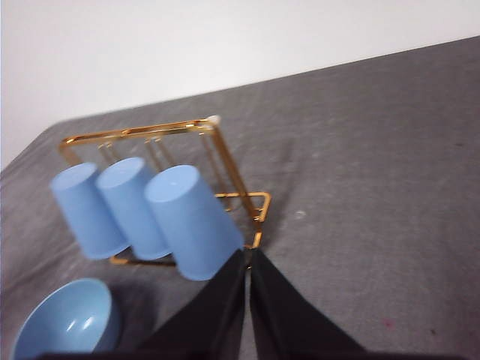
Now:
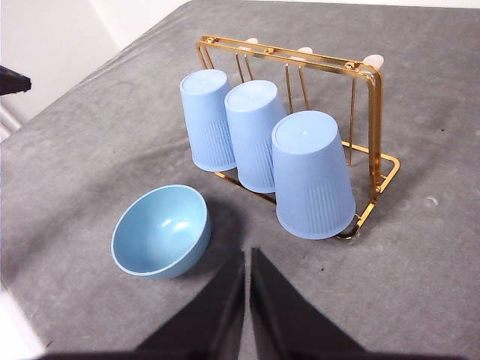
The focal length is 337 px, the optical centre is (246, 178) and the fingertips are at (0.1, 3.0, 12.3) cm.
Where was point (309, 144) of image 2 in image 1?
[180, 190]
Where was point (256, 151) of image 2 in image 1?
[142, 218]
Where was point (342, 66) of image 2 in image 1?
[186, 126]
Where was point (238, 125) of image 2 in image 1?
[117, 200]
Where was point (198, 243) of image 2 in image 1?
[107, 328]
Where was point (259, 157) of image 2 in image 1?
[146, 223]
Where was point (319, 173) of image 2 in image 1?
[196, 212]
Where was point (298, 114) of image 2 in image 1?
[164, 172]
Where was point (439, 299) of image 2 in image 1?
[331, 286]
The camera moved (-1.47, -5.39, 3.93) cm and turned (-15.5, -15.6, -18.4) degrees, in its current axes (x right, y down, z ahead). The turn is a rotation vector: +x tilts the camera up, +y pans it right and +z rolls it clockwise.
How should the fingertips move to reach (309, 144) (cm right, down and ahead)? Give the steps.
In image 1: (180, 190)
Lens distortion: small
With the camera's turn undone = (180, 190) rotated by (15.5, 15.6, 18.4) degrees = (286, 92)
Parallax in y = 92 − 144 = -52 px
Pixels from centre = 92 − 178 = -86 px
Depth = (focal length × move down − pixels from centre × move ahead) ÷ parallax = (337 × (-5.39) − (-86) × 3.93) ÷ (-52) = (-1816.43 − (-337.98)) ÷ (-52) = -1478.45 ÷ (-52) = 28.4 cm
Right of the camera = (x − centre x) × depth ÷ focal length = (309 − 246) × 28.4 ÷ 337 = 5.3 cm
Down from the camera = (y − centre y) × depth ÷ focal length = (144 − 178) × 28.4 ÷ 337 = -2.9 cm
Offset = (right, down, depth) − fingertips = (5.3, -2.9, 28.4) − (0.1, 3.0, 12.3) = (5.2, -5.9, 16.1) cm
Between the fingers? no
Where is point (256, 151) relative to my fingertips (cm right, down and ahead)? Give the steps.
In image 1: (142, 218)
Lens distortion: small
With the camera's turn undone = (142, 218) rotated by (15.5, 15.6, 18.4) degrees = (243, 108)
Parallax in y = 108 − 151 = -43 px
Pixels from centre = 108 − 178 = -70 px
Depth = (focal length × move down − pixels from centre × move ahead) ÷ parallax = (337 × (-5.39) − (-70) × 3.93) ÷ (-43) = (-1816.43 − (-275.1)) ÷ (-43) = -1541.33 ÷ (-43) = 35.8 cm
Right of the camera ≈ 1.2 cm
Down from the camera ≈ -3.0 cm
Offset = (right, down, depth) − fingertips = (1.2, -3.0, 35.8) − (0.1, 3.0, 12.3) = (1.1, -6.0, 23.5) cm
Between the fingers? no
